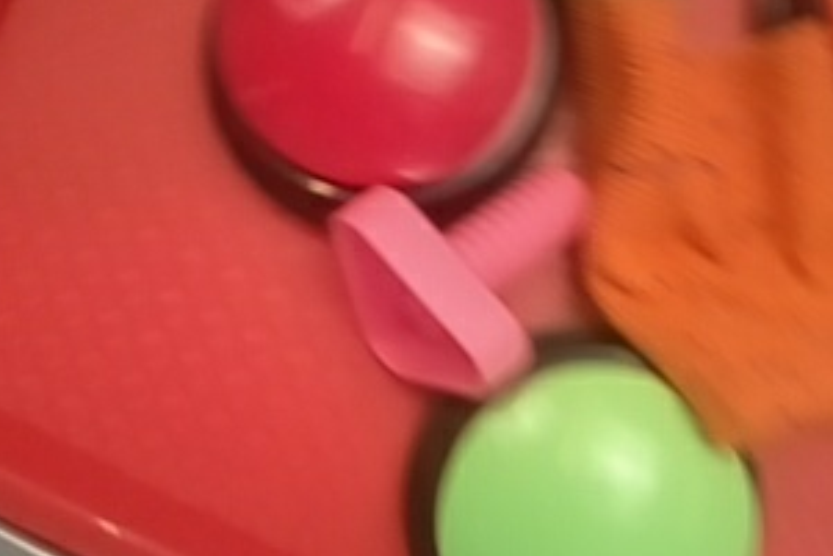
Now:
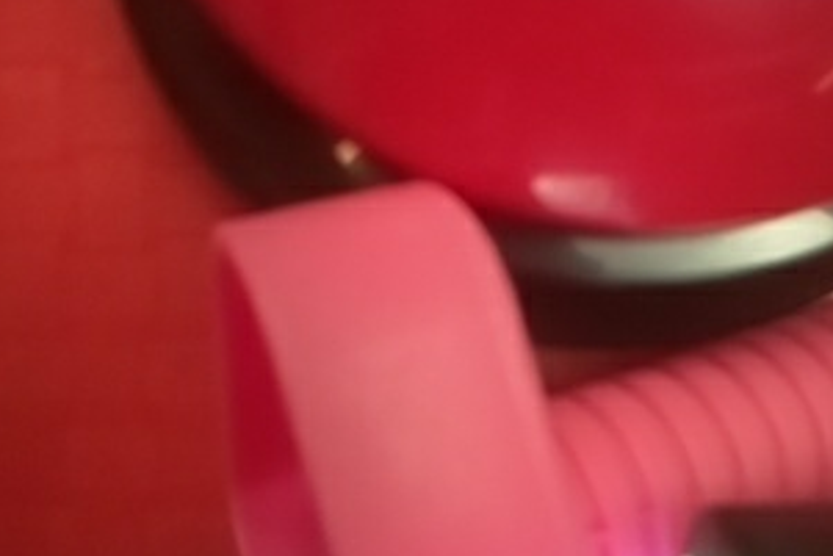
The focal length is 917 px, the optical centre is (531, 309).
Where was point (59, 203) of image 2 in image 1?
[239, 252]
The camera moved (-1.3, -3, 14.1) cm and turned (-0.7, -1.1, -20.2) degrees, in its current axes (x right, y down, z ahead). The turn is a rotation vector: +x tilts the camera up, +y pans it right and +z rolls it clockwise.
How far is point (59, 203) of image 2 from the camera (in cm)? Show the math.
In image 1: (239, 252)
Lens distortion: too large to triangulate
Depth by eye ≈ 8.6 cm
